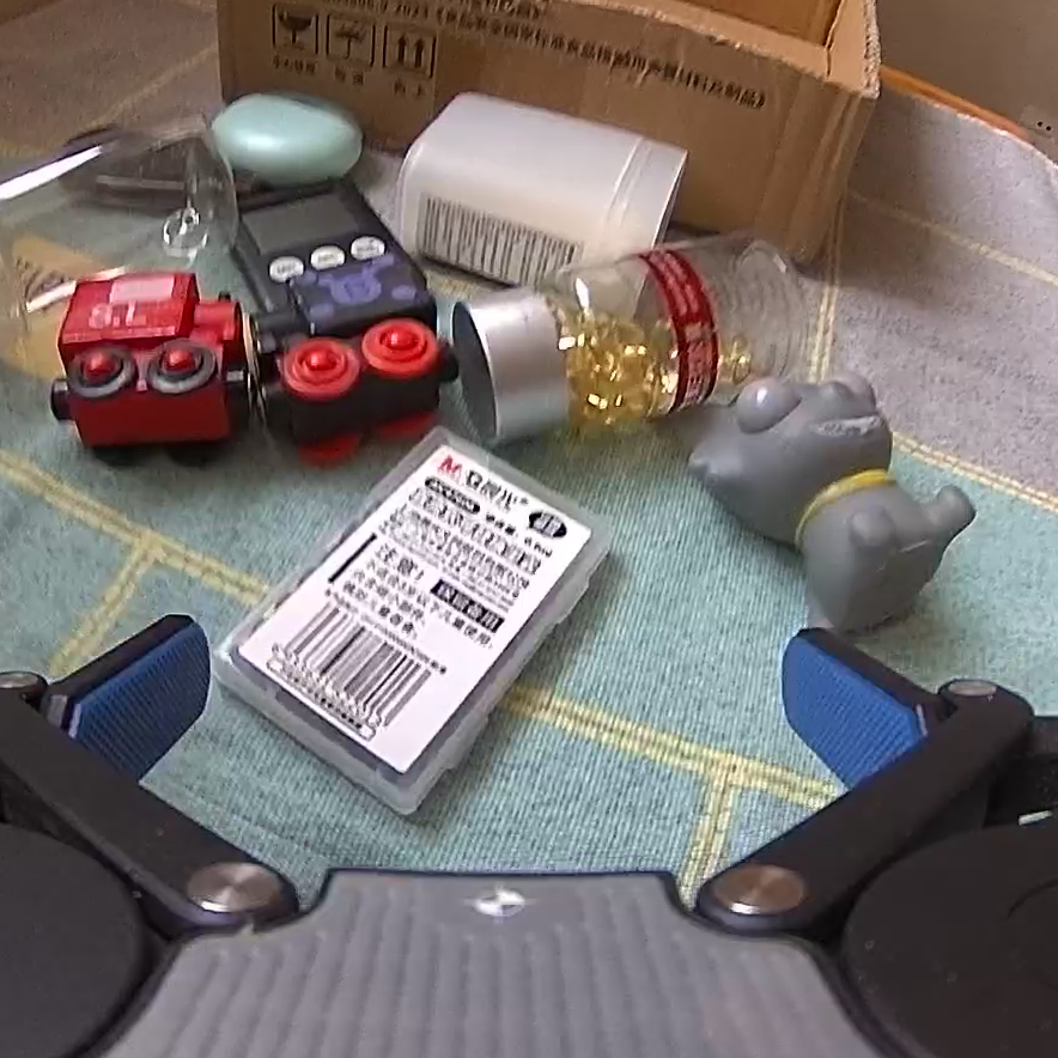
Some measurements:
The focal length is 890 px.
### If the image were flipped so that up becomes down, which side of the red toy train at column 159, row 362 would the black timer be on, left or right?
right

### If the image were flipped only top to bottom, which side of the jar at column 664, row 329 would the black timer be on, right or left?
left

### For an arm entering from the right edge of the camera's view, which of the jar or the red toy train is first in line?
the jar

